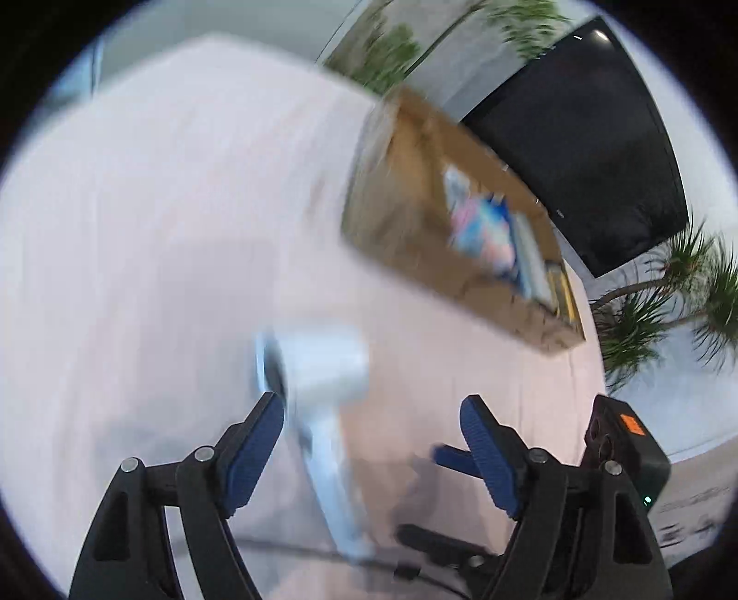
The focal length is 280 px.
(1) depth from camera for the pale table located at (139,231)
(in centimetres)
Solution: Looks like 17.1 centimetres.
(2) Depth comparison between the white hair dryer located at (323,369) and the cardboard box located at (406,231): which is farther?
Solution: The cardboard box is further.
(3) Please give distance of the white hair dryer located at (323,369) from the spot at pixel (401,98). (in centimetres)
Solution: The distance is about 48.0 centimetres.
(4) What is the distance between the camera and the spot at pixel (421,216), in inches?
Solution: Around 8.9 inches.
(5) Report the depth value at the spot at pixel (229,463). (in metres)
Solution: Maybe 0.067 metres.
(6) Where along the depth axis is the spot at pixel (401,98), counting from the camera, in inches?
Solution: 15.4 inches or so.
